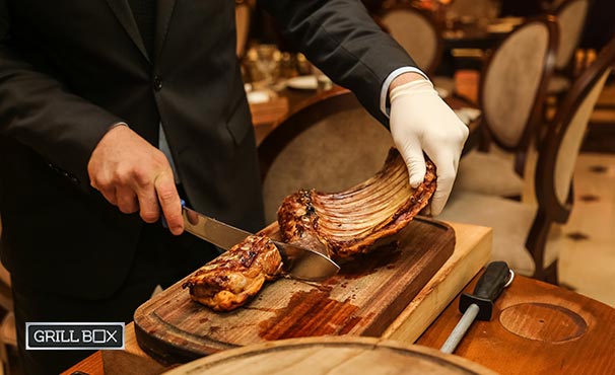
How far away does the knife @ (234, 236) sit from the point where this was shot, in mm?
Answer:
1246mm
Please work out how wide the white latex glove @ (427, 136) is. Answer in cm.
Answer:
8.9cm
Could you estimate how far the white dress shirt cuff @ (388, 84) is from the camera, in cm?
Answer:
138.2cm
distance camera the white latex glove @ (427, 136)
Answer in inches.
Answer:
51.4in
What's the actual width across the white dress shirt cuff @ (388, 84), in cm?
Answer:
6.7cm
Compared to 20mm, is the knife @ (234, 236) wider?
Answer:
yep
